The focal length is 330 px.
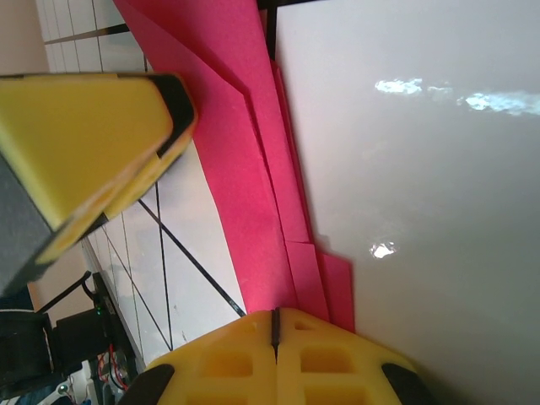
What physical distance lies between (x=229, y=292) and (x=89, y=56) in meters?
0.233

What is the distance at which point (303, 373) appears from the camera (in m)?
0.061

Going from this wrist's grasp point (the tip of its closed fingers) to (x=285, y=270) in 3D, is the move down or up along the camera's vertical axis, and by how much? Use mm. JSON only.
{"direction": "up", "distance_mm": 17}

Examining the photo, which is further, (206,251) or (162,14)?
(206,251)

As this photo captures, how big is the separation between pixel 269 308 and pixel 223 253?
0.034 m

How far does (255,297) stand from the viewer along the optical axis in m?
0.107

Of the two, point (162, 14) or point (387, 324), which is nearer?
point (387, 324)

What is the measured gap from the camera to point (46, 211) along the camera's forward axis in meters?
0.073

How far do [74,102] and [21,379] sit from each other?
422 mm

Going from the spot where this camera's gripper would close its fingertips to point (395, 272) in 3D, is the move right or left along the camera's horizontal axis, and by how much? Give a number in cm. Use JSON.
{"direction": "right", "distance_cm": 2.2}

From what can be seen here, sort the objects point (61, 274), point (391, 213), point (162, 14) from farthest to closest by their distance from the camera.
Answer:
point (61, 274) → point (162, 14) → point (391, 213)

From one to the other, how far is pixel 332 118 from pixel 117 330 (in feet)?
1.494

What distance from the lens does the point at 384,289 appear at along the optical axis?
0.067 meters

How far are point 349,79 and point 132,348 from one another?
426 mm

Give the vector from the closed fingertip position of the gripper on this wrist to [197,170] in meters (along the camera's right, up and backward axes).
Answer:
(-0.030, 0.049, -0.038)

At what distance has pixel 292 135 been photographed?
3.16 inches

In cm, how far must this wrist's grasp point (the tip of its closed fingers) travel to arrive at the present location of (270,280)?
1.3

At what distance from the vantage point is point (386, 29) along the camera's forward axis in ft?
0.182

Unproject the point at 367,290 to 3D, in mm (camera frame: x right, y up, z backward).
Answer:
(21, -18, -71)

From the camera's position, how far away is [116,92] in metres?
0.081

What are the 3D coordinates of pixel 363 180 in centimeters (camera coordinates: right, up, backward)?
(1.9, 0.5, -6.6)

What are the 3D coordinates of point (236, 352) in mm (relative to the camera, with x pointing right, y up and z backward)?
(-7, -31, -70)

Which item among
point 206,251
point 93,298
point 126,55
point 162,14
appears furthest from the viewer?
point 93,298

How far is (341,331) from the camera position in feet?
0.249

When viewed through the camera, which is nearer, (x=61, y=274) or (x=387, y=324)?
(x=387, y=324)

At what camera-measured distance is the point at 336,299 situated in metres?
0.079
